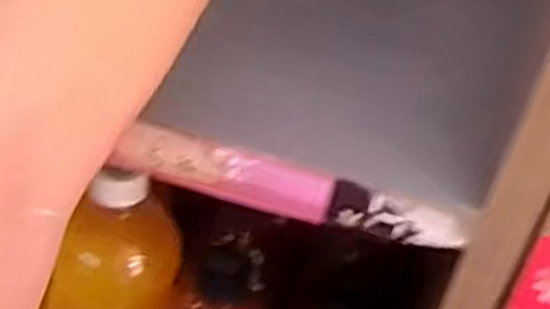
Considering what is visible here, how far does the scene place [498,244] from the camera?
1.122 ft

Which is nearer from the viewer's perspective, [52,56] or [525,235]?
[52,56]

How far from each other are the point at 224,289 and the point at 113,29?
0.228m

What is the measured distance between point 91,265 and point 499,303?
0.788 feet

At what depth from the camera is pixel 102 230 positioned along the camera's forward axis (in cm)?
50.6

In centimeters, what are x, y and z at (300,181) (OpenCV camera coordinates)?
(0.9, 1.0, 35.1)

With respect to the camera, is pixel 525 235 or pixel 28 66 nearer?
pixel 28 66

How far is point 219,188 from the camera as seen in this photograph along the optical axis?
359mm

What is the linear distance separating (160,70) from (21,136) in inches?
2.32

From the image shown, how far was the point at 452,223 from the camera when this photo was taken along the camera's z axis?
0.342 meters

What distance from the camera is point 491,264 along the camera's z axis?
0.348m

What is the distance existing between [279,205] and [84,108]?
10.7cm

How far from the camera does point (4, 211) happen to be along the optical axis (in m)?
0.259

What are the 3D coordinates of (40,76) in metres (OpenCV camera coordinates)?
(-0.067, -0.022, 0.262)

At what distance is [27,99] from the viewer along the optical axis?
25.9 centimetres

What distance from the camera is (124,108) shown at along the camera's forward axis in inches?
11.50

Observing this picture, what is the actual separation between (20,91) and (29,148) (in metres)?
0.017

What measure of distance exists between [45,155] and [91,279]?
0.262m

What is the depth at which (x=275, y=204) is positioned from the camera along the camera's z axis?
360 mm

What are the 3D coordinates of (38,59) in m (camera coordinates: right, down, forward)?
(-0.067, -0.027, 0.260)
